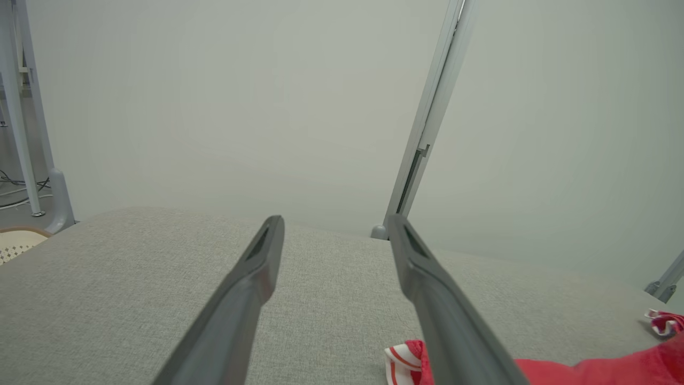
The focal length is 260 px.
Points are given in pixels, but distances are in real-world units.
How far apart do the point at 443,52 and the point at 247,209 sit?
658mm

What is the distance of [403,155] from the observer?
2.341 feet

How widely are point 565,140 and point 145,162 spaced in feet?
3.77

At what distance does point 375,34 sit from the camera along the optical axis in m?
0.59

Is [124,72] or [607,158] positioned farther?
[607,158]

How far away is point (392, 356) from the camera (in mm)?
214

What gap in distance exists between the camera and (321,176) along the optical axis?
73.1 centimetres

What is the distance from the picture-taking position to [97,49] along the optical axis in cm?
58.3

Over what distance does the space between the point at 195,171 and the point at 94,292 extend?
52.6cm

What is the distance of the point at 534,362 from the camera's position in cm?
25.1

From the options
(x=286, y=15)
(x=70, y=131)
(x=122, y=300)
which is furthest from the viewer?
(x=70, y=131)

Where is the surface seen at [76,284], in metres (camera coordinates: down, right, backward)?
(0.080, -0.272, -0.253)

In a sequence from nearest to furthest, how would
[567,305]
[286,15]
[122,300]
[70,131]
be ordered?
[122,300], [567,305], [286,15], [70,131]

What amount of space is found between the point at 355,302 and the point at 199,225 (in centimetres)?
26.6

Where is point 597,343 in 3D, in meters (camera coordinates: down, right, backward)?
(0.179, 0.330, -0.324)

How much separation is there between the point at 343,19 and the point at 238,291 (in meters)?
0.68

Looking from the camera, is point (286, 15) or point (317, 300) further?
point (286, 15)

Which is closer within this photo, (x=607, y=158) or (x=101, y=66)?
(x=101, y=66)

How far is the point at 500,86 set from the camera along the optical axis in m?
0.64

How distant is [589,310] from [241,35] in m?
0.85

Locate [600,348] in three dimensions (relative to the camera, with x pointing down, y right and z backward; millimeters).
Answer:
(181, 328, -317)

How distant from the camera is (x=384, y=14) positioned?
57.9 centimetres

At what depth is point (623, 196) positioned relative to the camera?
30.01 inches
